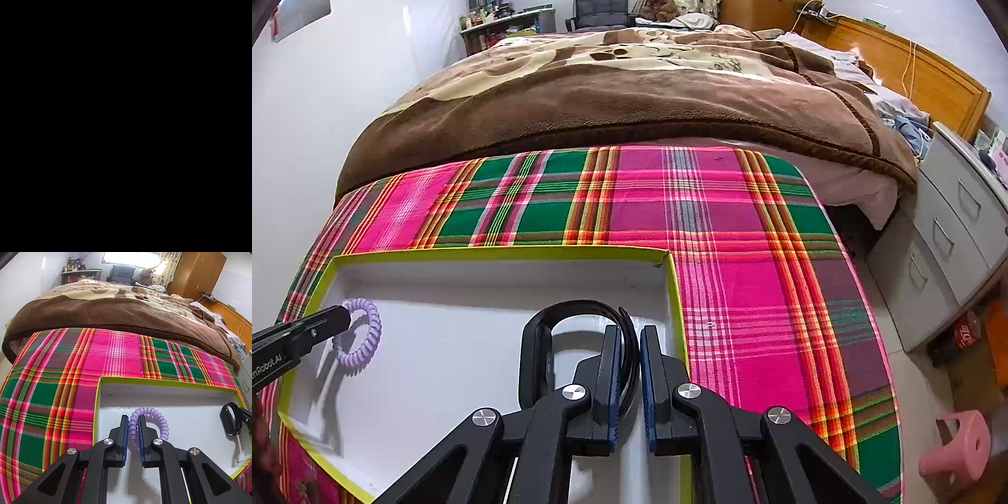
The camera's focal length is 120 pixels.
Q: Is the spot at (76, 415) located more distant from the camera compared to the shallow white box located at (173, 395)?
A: no
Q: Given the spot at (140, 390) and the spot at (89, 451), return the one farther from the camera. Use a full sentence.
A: Of the spot at (140, 390) and the spot at (89, 451), the one farther from the camera is the spot at (140, 390).
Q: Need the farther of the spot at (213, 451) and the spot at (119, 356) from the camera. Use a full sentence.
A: Between the spot at (213, 451) and the spot at (119, 356), the greater distance from the camera belongs to the spot at (119, 356).
